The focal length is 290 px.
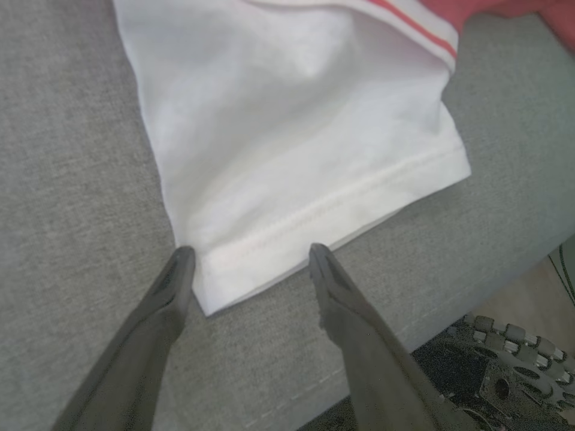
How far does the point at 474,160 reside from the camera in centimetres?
15.7

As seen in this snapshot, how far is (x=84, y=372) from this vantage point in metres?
0.08

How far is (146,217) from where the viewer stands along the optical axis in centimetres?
8.9

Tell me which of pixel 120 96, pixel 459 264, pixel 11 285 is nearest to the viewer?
pixel 11 285

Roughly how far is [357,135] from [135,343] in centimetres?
10.6

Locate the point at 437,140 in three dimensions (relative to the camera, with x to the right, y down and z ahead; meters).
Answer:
(0.062, -0.031, 0.131)

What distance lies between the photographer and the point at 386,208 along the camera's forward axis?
12.4 centimetres

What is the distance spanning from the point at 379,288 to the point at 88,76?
133 millimetres

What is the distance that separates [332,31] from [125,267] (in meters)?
0.10

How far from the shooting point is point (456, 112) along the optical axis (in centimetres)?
15.6

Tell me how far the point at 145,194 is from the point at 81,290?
3.5 cm

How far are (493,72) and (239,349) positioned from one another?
0.20 m

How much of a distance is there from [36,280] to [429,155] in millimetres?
149

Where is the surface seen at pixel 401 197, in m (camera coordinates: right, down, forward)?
(0.046, -0.007, 0.126)

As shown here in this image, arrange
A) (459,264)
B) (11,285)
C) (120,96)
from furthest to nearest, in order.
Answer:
(459,264) → (120,96) → (11,285)

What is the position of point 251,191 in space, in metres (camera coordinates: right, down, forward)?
(-0.013, -0.009, 0.105)

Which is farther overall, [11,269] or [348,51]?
[348,51]

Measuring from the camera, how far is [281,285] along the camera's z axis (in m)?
0.11

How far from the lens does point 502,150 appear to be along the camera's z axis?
0.17 metres

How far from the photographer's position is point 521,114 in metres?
0.18

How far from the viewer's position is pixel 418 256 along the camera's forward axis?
13.7 centimetres

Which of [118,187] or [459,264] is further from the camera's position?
[459,264]
